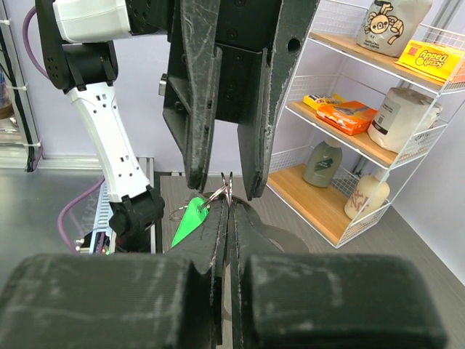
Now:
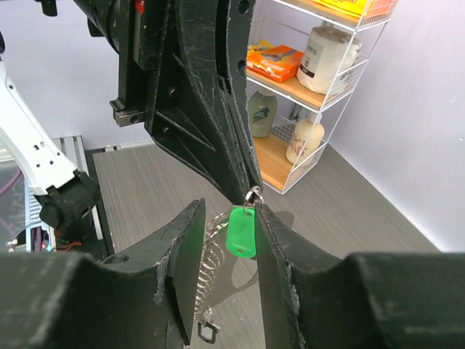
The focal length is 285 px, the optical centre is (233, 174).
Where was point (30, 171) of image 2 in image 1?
[112, 179]
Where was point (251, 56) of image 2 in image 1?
[323, 107]
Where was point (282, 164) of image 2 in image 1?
[340, 217]
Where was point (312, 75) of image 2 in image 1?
[385, 132]
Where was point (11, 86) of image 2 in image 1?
[115, 107]
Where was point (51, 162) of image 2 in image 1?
[131, 174]
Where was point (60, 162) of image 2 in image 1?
[137, 176]
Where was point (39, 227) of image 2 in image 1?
[103, 233]
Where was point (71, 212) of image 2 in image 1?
[137, 222]
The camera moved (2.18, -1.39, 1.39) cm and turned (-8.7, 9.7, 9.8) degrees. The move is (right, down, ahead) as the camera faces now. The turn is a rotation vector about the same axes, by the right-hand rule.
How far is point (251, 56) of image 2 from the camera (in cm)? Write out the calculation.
Match in image 1: (323, 107)
Lens distortion: small
Without the rotation = (323, 107) rotated by (8.7, -9.7, -9.8) degrees = (259, 52)
Shift in x = 259 - 251 = 8 px, too small to triangulate
Depth by eye ≈ 64.9 cm
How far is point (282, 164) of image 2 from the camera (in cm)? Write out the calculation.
Match in image 1: (340, 217)
Lens distortion: small
Without the rotation = (340, 217) rotated by (8.7, -9.7, -9.8) degrees = (289, 159)
Shift in x = 289 - 282 = 7 px, too small to triangulate
Depth by eye ≈ 80.2 cm
